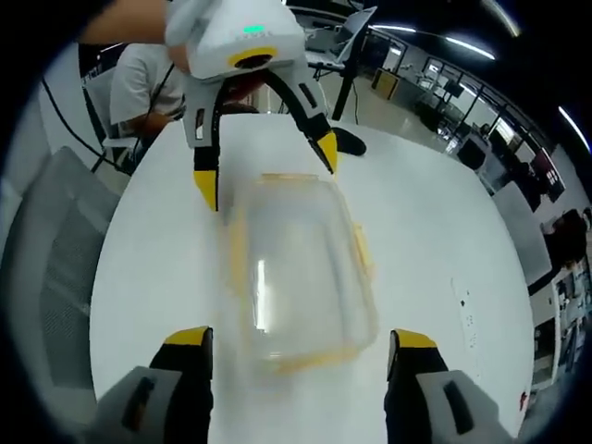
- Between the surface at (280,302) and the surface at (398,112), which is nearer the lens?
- the surface at (280,302)
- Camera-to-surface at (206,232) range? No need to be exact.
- approximately 0.23m
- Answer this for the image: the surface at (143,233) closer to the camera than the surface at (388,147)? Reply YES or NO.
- YES
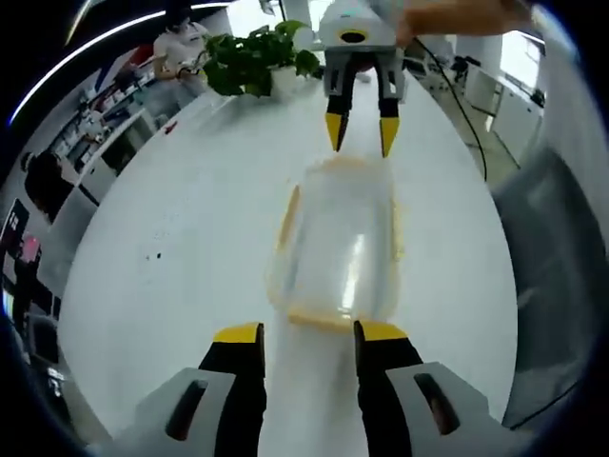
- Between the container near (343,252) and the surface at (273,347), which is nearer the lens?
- the surface at (273,347)
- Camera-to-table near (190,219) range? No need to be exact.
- approximately 0.32m
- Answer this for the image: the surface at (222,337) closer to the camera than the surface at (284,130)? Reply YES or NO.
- YES
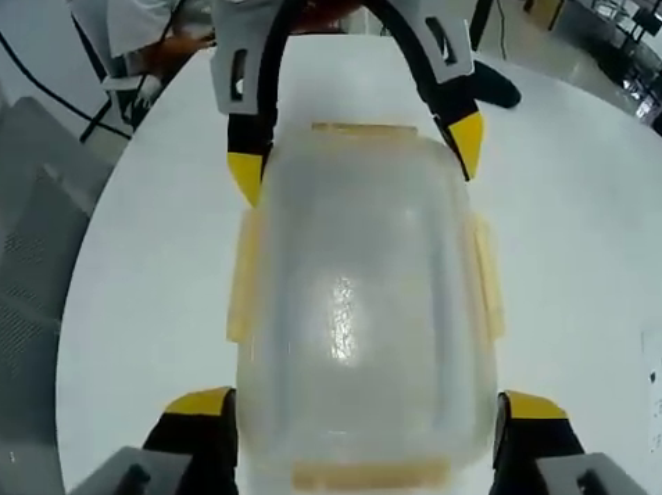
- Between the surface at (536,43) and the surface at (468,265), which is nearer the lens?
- the surface at (468,265)
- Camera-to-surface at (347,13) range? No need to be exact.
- approximately 0.12m
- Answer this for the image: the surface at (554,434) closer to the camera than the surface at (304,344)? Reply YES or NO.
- YES
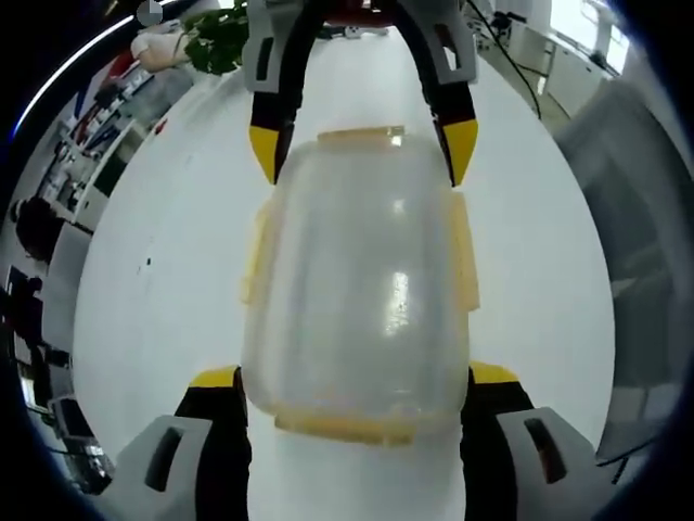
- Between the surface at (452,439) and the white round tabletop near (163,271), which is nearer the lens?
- the surface at (452,439)
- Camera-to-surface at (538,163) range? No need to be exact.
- approximately 0.19m
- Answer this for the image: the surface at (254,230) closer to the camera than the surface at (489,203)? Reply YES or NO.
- NO
